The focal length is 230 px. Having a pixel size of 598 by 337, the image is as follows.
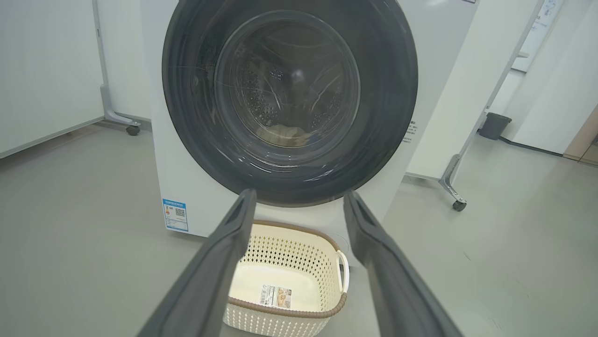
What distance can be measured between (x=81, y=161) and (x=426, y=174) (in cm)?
165.1

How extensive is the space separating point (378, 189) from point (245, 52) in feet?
1.35

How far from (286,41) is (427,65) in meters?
0.26

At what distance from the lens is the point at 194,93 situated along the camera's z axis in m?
0.45

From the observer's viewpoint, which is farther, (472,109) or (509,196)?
(509,196)

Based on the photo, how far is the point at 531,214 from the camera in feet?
4.00

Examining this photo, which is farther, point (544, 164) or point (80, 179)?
point (544, 164)

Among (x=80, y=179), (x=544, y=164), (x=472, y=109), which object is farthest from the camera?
(x=544, y=164)

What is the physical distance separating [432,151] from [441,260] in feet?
1.95

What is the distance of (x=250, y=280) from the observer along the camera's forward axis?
23.38 inches

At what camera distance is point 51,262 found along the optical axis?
53.8 centimetres

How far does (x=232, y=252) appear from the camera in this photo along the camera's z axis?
80mm

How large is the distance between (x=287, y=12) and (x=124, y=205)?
786 mm

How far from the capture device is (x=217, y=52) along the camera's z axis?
1.412 ft

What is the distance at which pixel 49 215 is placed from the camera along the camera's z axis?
2.171 feet

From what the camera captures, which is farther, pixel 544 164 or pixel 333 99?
pixel 544 164

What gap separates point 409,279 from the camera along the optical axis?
0.06 meters

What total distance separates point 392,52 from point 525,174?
2.27m

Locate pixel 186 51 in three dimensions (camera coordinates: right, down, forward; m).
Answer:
(-0.204, -0.205, 0.406)

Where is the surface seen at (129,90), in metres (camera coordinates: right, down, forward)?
(-0.892, -0.392, 1.177)

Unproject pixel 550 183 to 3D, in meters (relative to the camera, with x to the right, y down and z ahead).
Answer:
(2.013, 0.150, 1.734)

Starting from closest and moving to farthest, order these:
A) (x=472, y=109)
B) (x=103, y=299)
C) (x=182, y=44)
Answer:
(x=182, y=44), (x=103, y=299), (x=472, y=109)

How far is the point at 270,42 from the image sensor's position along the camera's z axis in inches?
17.22
